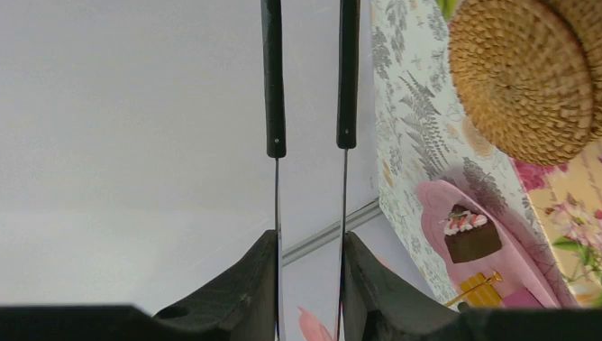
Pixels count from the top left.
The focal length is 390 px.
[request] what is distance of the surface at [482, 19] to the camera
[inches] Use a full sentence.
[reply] The range from the camera to the surface at [482, 19] is 8.5 in.
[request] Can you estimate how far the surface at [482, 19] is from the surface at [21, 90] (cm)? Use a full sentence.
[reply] The direct distance between the surface at [21, 90] and the surface at [482, 19] works out to 37.2 cm.
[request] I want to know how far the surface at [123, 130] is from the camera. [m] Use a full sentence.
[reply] The surface at [123, 130] has a depth from the camera of 0.434 m.
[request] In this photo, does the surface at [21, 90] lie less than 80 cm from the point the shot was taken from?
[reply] Yes.
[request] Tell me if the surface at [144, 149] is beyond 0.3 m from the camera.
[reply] Yes.
